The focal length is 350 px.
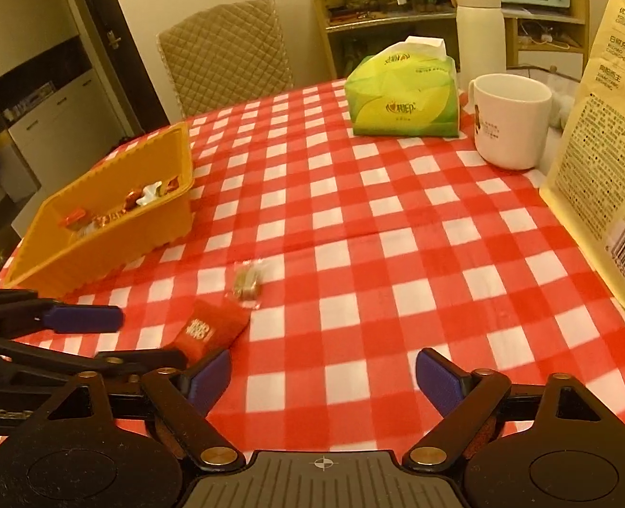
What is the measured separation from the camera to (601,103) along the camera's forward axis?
195 mm

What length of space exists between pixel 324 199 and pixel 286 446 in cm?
23.6

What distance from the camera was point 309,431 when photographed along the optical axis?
0.649 ft

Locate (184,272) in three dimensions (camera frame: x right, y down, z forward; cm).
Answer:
(-12.2, 1.7, 32.4)

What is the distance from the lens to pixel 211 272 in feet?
1.036

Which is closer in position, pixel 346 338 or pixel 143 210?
pixel 346 338

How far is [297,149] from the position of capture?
446 mm

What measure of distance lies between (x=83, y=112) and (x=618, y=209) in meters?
3.173

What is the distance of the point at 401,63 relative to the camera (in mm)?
361

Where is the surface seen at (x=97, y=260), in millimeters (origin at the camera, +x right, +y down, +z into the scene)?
(-235, 5, 339)

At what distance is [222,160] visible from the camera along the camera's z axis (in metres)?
0.478

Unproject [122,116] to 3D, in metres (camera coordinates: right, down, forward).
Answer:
(-1.744, -1.270, 2.778)

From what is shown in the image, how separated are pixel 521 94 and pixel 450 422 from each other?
1.216 feet

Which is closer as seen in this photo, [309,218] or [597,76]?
[597,76]

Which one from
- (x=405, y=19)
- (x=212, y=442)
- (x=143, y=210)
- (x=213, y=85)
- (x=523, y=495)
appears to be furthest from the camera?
(x=213, y=85)

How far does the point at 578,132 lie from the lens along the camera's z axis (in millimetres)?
226

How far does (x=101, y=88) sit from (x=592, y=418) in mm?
3472

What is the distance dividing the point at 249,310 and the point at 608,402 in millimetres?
267

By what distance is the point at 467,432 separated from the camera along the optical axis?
0.202ft

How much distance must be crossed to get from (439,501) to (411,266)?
233 mm

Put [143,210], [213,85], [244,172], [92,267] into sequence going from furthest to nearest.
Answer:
[213,85], [244,172], [92,267], [143,210]

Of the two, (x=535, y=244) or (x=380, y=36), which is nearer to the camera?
(x=535, y=244)

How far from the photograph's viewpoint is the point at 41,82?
77.10 inches
